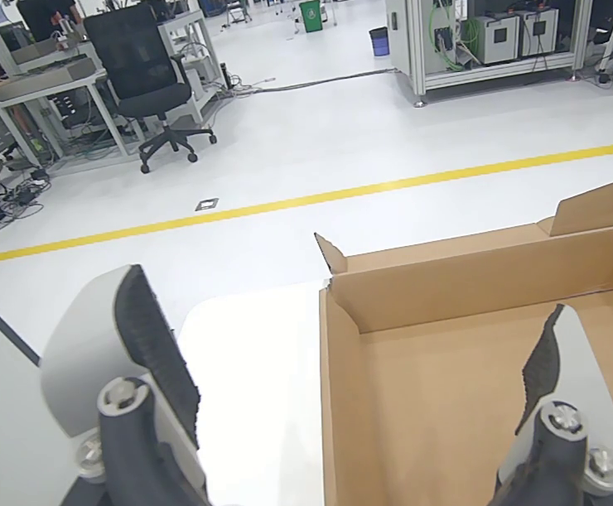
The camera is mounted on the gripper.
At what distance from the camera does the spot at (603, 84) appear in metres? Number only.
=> 2.57
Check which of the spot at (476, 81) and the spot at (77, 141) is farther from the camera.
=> spot at (77, 141)
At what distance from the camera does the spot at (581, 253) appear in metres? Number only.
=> 0.36
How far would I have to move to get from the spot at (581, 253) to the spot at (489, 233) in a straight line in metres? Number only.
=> 0.25
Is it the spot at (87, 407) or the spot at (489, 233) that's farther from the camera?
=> spot at (489, 233)
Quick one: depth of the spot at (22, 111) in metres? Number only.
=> 3.73
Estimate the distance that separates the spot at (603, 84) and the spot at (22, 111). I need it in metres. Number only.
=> 4.70
